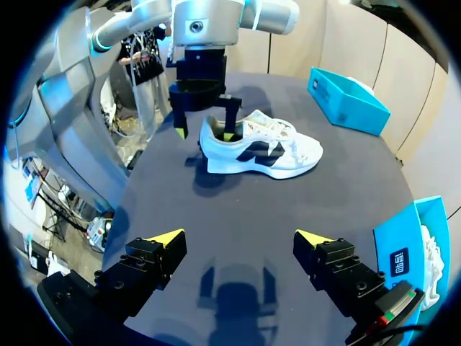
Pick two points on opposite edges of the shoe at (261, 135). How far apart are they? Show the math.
Actual size ~ 12.5 cm
Edge pixels: (258, 171), (264, 114)
Apparent size = sqrt((264 - 258)**2 + (171 - 114)**2) = 57 px
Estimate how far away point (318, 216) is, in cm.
28.2
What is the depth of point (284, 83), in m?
0.722
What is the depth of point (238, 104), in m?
0.244
